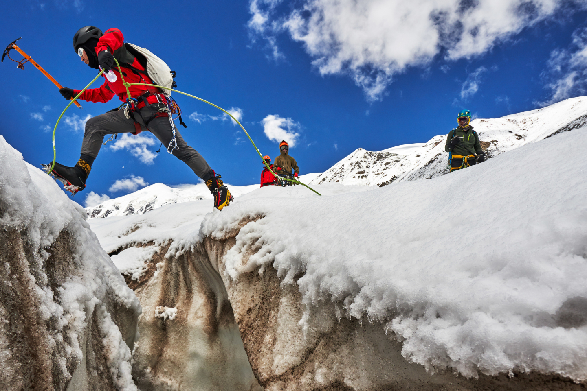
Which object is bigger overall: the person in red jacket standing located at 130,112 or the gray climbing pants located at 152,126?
the person in red jacket standing

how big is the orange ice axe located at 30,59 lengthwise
0.74 m

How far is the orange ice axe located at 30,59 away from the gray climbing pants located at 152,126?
1.36 m

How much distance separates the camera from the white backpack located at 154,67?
2.43 m

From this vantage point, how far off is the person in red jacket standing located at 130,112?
2.43 m

